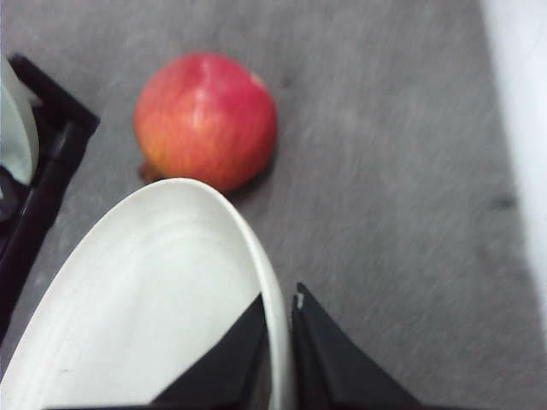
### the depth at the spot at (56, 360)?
21.0 centimetres

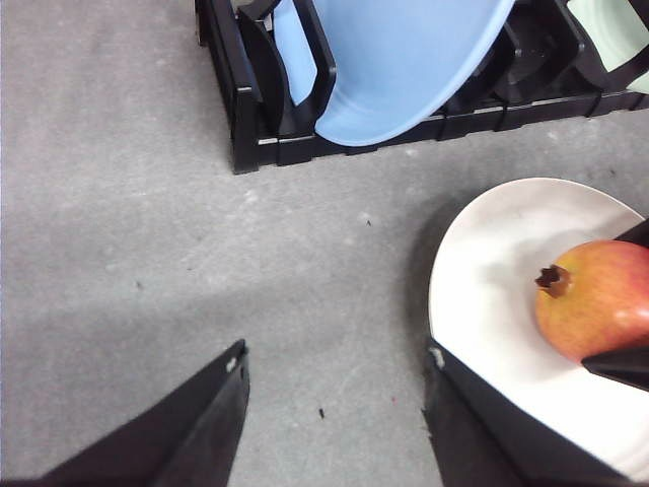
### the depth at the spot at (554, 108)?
37.3 centimetres

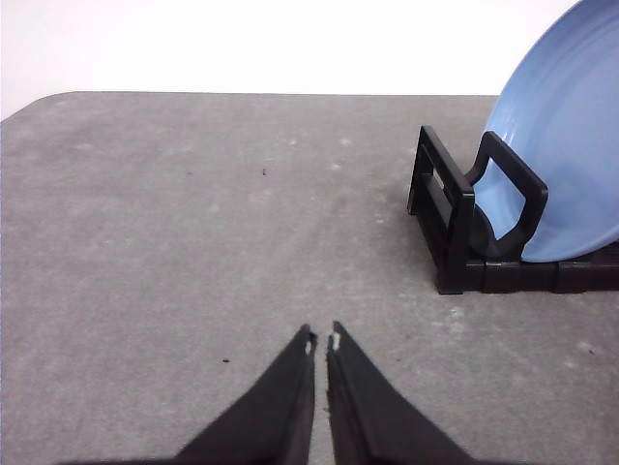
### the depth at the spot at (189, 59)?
66.4 centimetres

